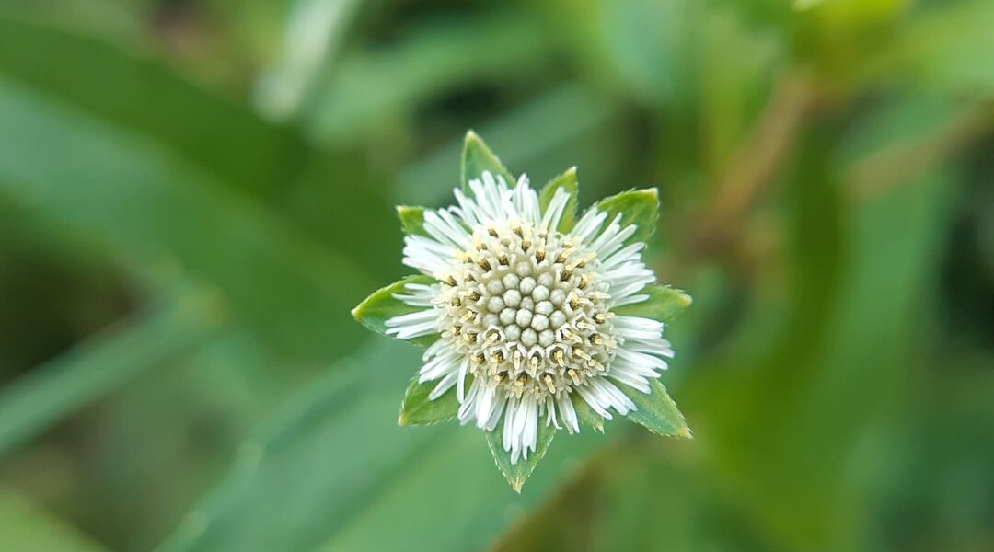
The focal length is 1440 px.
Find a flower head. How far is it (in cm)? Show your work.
Pixel: (533, 310)
Edges: (401, 209), (687, 435)
Span in the image = √((687 − 401)² + (435 − 209)²) = 365 px
Real span ≈ 1.1 cm
Distance from the camera = focal length × real span / span in the image = 1440 × 1.1 / 365 = 4.3 cm
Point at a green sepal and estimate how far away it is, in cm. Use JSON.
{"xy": [390, 308], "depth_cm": 4.3}
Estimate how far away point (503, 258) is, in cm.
4.4
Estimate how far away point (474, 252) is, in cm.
4.3
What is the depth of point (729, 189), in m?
0.065
